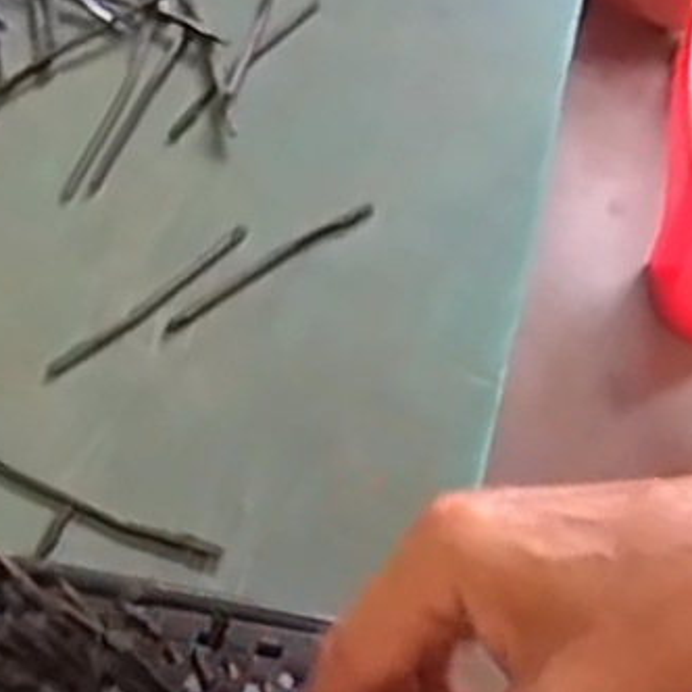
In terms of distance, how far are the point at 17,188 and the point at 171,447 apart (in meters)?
0.14

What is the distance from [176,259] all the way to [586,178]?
86.8 centimetres

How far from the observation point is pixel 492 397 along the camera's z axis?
525 mm

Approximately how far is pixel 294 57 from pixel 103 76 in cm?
8.4

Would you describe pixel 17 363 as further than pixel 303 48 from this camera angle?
No

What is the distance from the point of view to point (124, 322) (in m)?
0.55

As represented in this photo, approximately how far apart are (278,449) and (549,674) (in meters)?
0.23

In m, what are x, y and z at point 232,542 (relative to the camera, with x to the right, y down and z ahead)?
(-0.041, 0.072, 0.495)

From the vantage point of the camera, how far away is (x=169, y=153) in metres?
0.58

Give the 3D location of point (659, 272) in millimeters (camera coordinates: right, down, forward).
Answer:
(295, -70, 1248)

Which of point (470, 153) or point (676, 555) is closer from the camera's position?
point (676, 555)

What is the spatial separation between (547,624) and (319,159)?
30.7 cm

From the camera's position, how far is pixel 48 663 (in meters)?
0.38

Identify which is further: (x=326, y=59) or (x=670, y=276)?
(x=670, y=276)

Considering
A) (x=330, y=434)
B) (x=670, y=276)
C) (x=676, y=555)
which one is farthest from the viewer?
(x=670, y=276)

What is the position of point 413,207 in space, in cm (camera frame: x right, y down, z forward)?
(2.8, -5.7, 56.0)

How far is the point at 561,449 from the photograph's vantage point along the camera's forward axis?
132.6 centimetres

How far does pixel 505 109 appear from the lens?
1.920 feet

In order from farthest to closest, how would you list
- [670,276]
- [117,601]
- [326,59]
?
[670,276]
[326,59]
[117,601]

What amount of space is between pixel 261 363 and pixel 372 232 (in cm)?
7.2

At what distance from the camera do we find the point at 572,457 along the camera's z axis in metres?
1.33

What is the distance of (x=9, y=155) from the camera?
586 mm

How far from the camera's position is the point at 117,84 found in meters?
0.60
